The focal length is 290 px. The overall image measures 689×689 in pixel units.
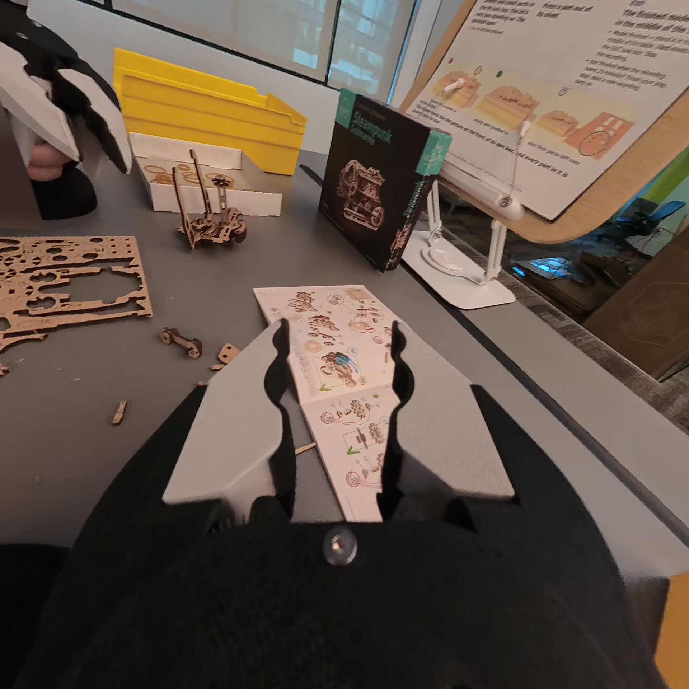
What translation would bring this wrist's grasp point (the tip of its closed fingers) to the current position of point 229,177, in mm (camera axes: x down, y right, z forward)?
(-275, -197, 345)

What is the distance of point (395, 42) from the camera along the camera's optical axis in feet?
8.67

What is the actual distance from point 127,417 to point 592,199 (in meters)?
0.42

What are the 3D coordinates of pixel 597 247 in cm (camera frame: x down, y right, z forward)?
(-159.7, 416.4, 475.5)

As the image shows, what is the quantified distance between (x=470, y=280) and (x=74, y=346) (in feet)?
1.61

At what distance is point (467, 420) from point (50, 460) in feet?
0.70

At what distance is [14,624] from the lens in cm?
10.5

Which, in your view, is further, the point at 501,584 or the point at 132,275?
the point at 132,275

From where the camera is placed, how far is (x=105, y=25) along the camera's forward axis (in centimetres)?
178.6

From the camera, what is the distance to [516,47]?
1.073 ft

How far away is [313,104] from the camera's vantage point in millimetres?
2621

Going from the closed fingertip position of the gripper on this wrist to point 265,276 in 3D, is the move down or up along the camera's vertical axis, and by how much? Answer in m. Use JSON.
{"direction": "up", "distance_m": 0.064}

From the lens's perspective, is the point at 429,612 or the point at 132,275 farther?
the point at 132,275

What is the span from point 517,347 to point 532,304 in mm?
2314

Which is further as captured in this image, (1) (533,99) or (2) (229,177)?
(2) (229,177)

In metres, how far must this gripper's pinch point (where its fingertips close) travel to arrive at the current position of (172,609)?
0.12

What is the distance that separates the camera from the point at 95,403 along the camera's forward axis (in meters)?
0.18

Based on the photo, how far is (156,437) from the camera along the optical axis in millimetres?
75

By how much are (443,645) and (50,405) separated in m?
0.24

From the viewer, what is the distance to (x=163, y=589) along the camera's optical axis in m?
0.04

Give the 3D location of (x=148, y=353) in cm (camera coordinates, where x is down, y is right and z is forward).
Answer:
(0.7, -14.9, 21.9)

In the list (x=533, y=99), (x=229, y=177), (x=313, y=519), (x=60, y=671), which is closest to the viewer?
(x=60, y=671)

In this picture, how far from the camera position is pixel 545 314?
7.315 feet

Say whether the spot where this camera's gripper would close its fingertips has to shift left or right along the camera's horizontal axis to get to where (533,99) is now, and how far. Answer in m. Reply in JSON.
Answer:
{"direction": "right", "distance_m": 0.205}

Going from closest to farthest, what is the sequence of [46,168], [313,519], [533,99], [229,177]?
[313,519], [46,168], [533,99], [229,177]

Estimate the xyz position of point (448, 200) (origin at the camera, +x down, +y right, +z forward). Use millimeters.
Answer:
(-1737, 1253, 3485)

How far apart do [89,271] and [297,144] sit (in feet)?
1.50
